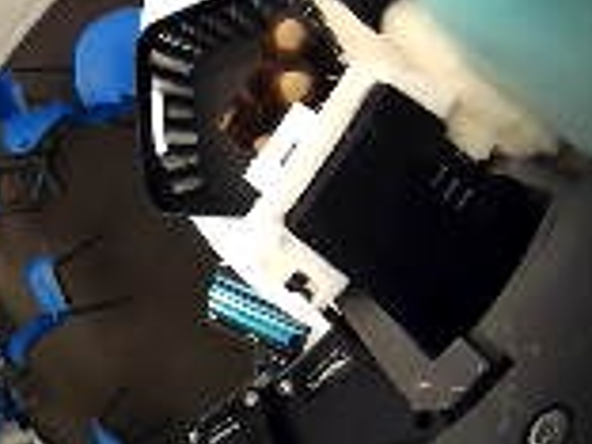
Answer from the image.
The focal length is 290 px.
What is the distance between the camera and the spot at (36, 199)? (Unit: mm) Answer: around 1947 millimetres
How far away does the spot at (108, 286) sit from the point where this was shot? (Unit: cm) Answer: around 182.8 centimetres
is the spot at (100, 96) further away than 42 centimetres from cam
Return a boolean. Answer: true
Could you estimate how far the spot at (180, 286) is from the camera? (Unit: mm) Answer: around 1612 millimetres
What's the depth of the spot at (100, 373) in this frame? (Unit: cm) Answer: around 213.9 centimetres
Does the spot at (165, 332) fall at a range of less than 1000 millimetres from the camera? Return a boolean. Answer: false
